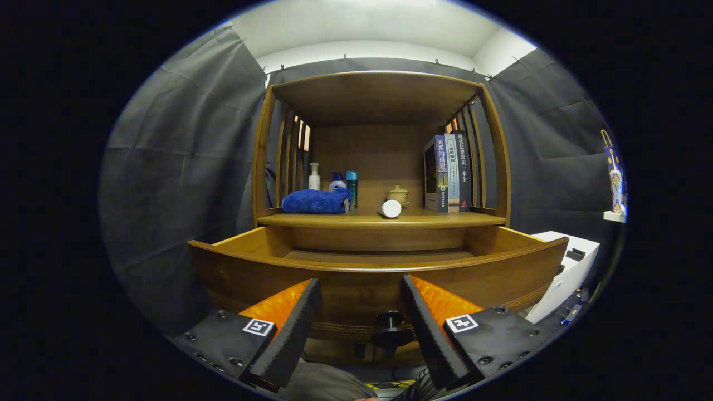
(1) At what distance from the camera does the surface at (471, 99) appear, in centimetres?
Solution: 37.8 cm
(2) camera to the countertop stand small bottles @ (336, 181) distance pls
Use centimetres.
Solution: 66.6 cm
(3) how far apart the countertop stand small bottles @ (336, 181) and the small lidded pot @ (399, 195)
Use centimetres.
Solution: 23.7 cm
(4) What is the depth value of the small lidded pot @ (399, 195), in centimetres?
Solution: 60.6 cm
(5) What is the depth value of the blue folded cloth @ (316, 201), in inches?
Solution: 18.4 in
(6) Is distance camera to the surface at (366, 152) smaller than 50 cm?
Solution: No
